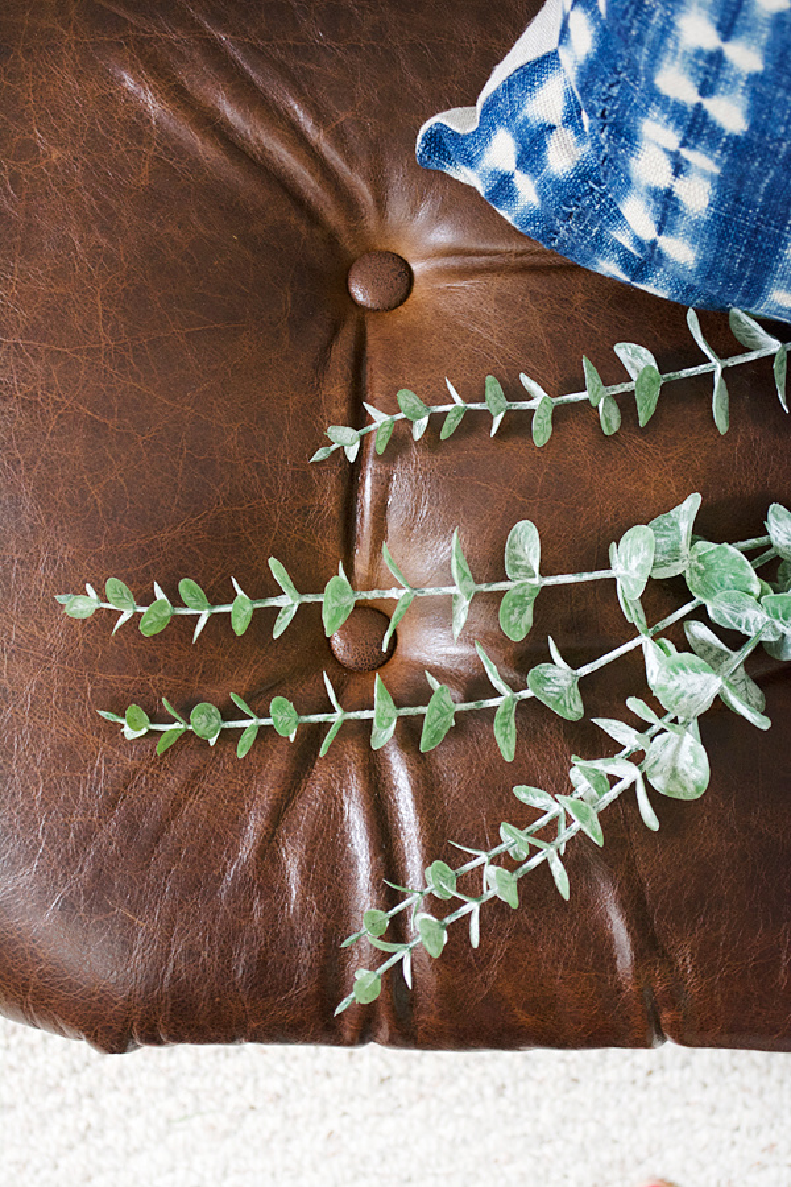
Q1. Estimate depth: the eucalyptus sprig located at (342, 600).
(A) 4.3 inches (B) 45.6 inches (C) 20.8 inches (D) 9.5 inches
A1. C

